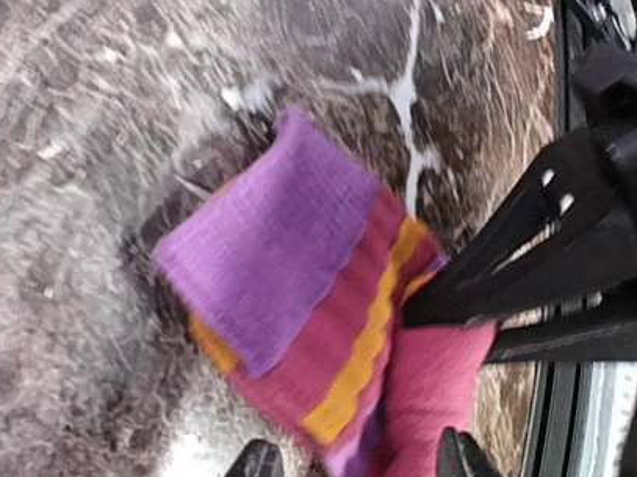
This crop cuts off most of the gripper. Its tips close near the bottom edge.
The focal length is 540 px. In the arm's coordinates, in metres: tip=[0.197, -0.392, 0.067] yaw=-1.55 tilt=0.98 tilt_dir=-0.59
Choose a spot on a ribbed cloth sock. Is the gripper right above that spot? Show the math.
Ribbed cloth sock: at (296, 266)
Spot straight below the gripper: (223, 422)
Error right in the image ≈ 0.015 m
Error up in the image ≈ 0.043 m
Image right, in the arm's axes = (cos(yaw), sin(yaw)) = (cos(-1.55), sin(-1.55)) = (0.021, -1.000)
Image up, in the arm's axes = (-sin(yaw), cos(yaw)) = (1.000, 0.021)
Move = error right · image right + error up · image up = 0.015 · (0.021, -1.000) + 0.043 · (1.000, 0.021) = (0.043, -0.014) m
New position = tip + move = (0.197, -0.392) + (0.043, -0.014) = (0.240, -0.406) m
Distance to move = √(0.043² + (-0.014)²) = 0.045 m
Lined up (within 0.02 m)? 0.045 ≥ 0.02, so no
